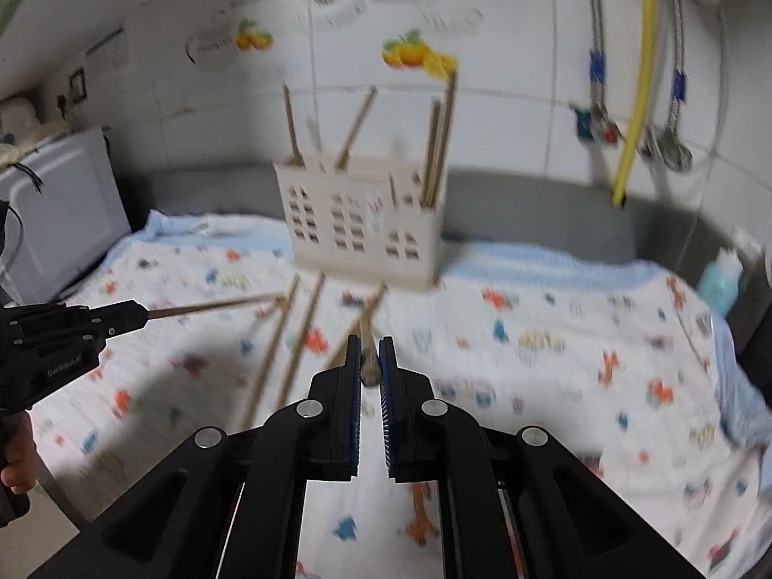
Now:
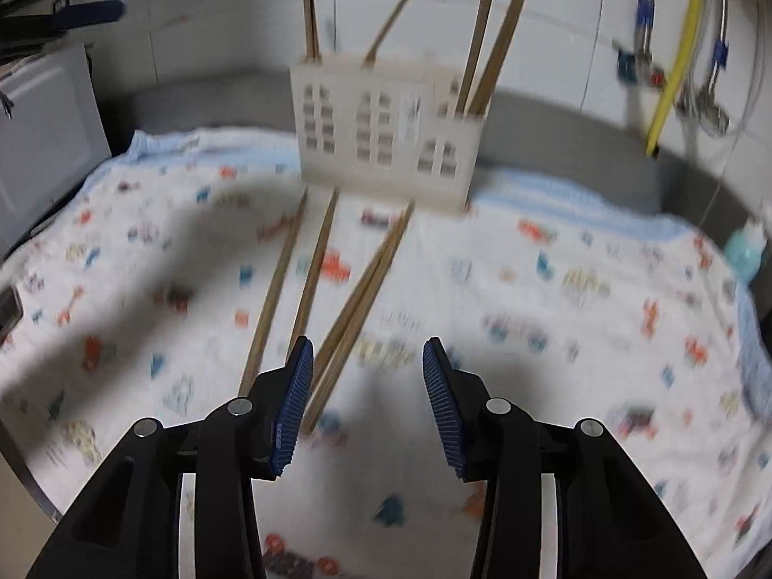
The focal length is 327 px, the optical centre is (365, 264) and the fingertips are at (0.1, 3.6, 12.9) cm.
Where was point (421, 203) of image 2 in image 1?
[392, 284]
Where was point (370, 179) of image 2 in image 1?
[349, 264]
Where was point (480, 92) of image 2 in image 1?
[432, 185]
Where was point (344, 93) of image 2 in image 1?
[320, 194]
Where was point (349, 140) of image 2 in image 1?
[328, 233]
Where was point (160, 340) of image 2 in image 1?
[178, 396]
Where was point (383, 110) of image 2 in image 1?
[352, 208]
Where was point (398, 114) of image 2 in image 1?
[365, 210]
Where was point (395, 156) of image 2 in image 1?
[366, 245]
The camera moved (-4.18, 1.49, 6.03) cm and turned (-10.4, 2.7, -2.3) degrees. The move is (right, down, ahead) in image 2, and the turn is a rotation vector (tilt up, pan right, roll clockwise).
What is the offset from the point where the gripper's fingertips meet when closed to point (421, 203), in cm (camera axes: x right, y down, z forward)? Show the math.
In image 1: (392, 284)
Lens distortion: small
With the camera's turn undone = (392, 284) rotated by (10.4, -2.7, 2.3) degrees = (377, 225)
Disparity in x = 377 - 421 = -44 px
Pixels from centre = 377 - 365 = 12 px
Depth = (focal length × move right - pixels from centre × move ahead) / disparity = (327 × (-4.18) - 12 × 6.03) / (-44) = (-1366.86 - 72.36) / (-44) = -1439.22 / (-44) = 32.7 cm
Right of the camera = (x - centre x) × depth / focal length = (421 - 365) × 32.7 / 327 = 5.6 cm
Down from the camera = (y - centre y) × depth / focal length = (203 - 264) × 32.7 / 327 = -6.1 cm
From the fingertips = (right, down, depth) - fingertips = (5.6, -6.1, 32.7) - (0.1, 3.6, 12.9) = (5.5, -9.7, 19.8) cm
Between the fingers? no
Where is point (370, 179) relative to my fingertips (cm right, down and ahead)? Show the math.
In image 1: (349, 264)
Lens distortion: small
With the camera's turn undone = (349, 264) rotated by (10.4, -2.7, 2.3) degrees = (334, 203)
Disparity in x = 334 - 370 = -36 px
Pixels from centre = 334 - 365 = -31 px
Depth = (focal length × move right - pixels from centre × move ahead) / disparity = (327 × (-4.18) - (-31) × 6.03) / (-36) = (-1366.86 - (-186.93)) / (-36) = -1179.93 / (-36) = 32.8 cm
Right of the camera ≈ 0.5 cm
Down from the camera ≈ -8.7 cm
From the fingertips = (right, down, depth) - fingertips = (0.5, -8.7, 32.8) - (0.1, 3.6, 12.9) = (0.4, -12.3, 19.9) cm
Between the fingers? no
